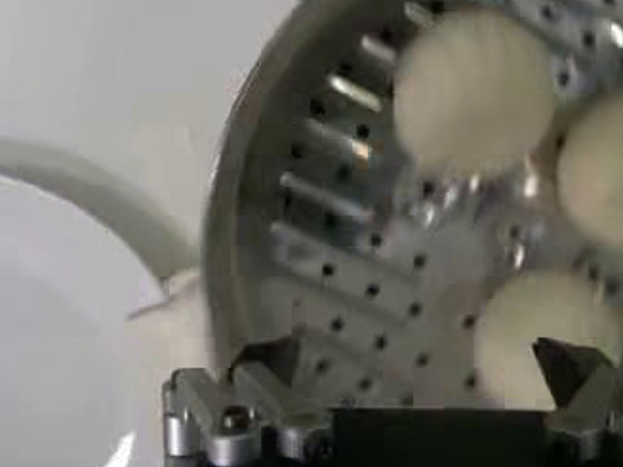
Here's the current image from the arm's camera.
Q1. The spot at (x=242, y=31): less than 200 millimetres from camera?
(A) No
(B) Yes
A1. A

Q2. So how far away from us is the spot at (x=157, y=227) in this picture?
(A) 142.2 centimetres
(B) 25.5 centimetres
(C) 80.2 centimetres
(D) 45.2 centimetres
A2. D

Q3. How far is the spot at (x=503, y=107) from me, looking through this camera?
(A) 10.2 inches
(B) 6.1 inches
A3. A

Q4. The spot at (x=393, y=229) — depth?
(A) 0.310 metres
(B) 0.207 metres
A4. A

